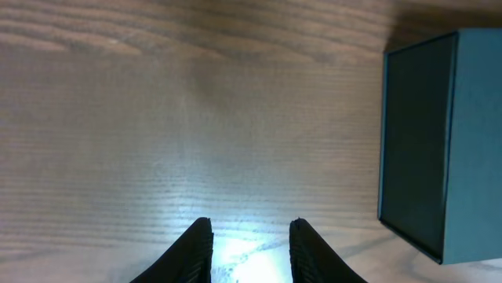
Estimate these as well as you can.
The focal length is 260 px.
Question: need to line the fingers up with the box at x=440, y=201, which way, left or right?
Answer: Right, that's it.

Question: remaining fingertip advance to the box at x=440, y=201 (cm)? No need to be exact.
Answer: About 9 cm.

